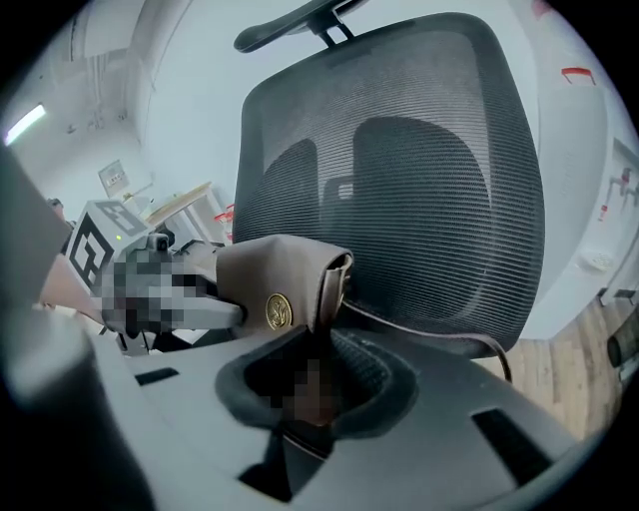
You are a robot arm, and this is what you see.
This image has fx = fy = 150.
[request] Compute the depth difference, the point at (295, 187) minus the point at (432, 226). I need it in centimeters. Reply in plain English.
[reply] Measured from the camera, the point at (295, 187) sits behind the point at (432, 226) by 8.0cm.
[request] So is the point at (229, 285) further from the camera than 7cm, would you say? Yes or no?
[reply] Yes
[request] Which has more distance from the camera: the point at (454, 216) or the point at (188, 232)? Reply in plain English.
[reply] Seen from the camera, of the point at (188, 232) and the point at (454, 216) the further one is the point at (188, 232).
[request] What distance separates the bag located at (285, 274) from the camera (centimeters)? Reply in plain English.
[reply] From where the picture was taken, the bag located at (285, 274) is about 12.4cm away.
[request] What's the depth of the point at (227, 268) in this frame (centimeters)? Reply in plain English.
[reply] The distance from the camera to the point at (227, 268) is 14.7cm.
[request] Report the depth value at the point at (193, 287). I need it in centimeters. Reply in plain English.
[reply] Along the camera's viewing axis, the point at (193, 287) is 14.8cm out.
